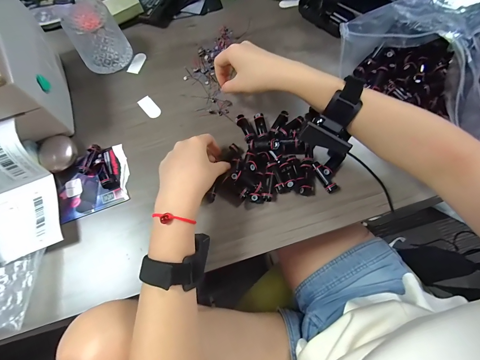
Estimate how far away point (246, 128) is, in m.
0.395
